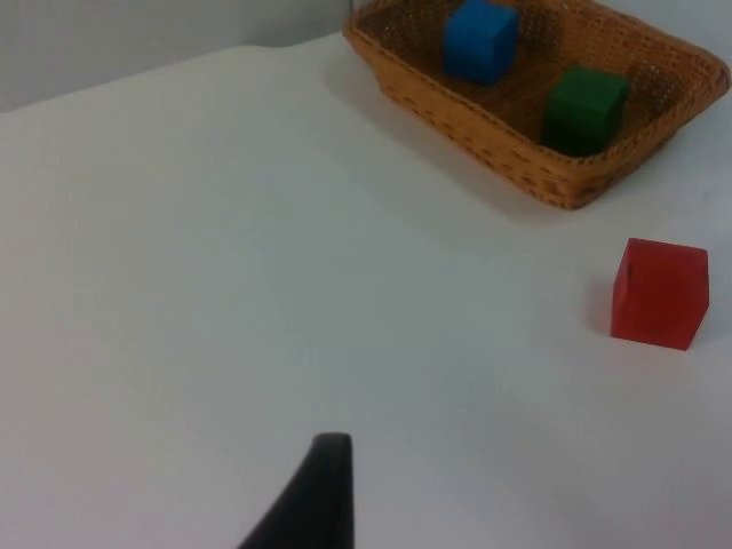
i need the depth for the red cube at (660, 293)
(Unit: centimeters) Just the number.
44.2

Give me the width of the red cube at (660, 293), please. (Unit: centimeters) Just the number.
6.2

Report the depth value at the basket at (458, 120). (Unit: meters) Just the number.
0.567

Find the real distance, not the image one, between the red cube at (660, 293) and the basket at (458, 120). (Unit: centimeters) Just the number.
21.7

